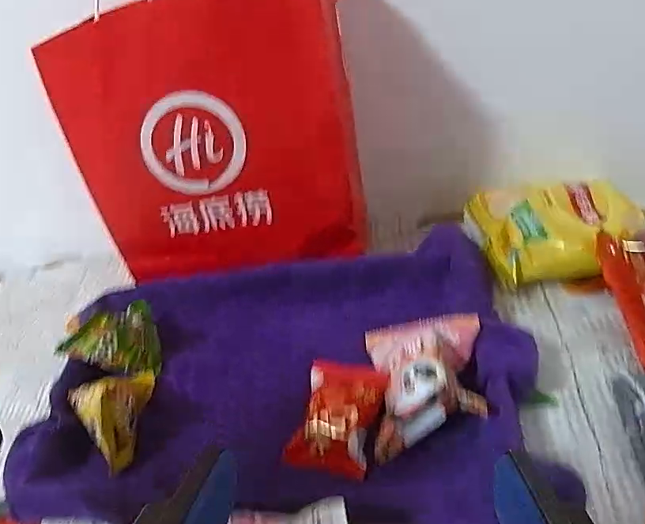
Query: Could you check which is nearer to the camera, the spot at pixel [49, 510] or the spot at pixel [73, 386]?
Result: the spot at pixel [49, 510]
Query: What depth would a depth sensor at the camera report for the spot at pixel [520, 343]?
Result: 290 mm
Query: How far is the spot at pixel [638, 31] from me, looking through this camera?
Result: 371 mm
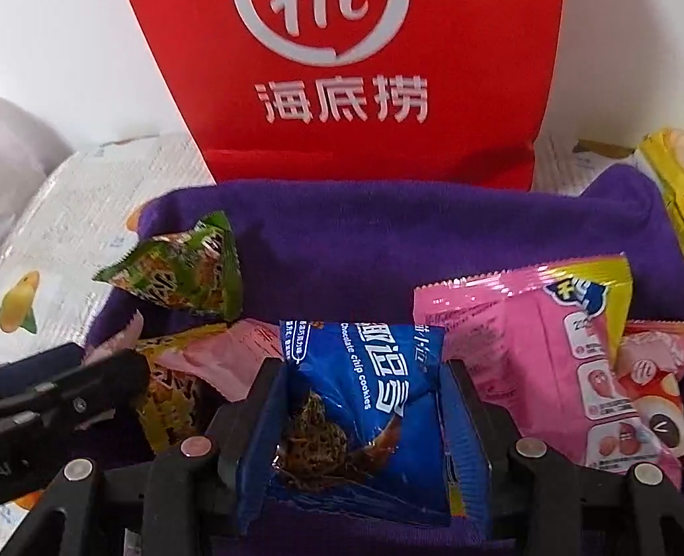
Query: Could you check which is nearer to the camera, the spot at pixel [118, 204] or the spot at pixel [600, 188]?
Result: the spot at pixel [600, 188]
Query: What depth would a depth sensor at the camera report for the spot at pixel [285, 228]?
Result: 254 mm
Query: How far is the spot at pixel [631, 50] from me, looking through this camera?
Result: 221 mm
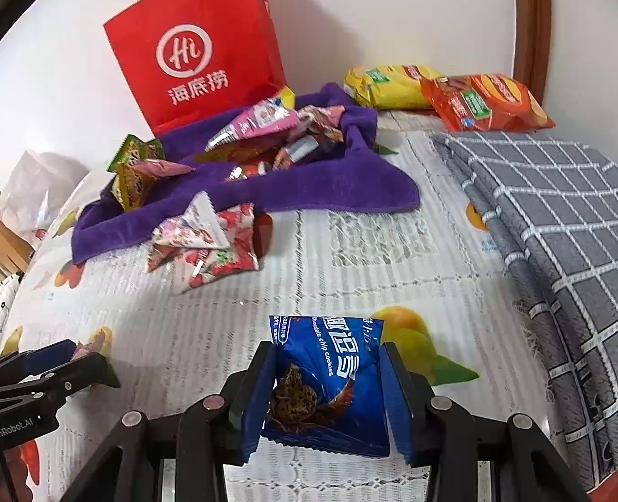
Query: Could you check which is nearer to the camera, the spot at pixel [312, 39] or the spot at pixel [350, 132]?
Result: the spot at pixel [350, 132]
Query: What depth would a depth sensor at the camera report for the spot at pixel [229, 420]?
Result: 69 mm
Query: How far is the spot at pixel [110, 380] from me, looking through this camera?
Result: 164 mm
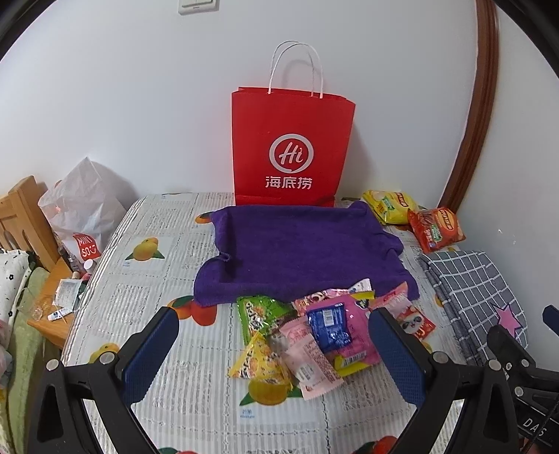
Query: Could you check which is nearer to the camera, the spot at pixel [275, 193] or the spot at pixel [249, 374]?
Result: the spot at pixel [249, 374]
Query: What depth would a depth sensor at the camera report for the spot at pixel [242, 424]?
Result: 190 mm
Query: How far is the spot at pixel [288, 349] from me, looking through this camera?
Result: 262 mm
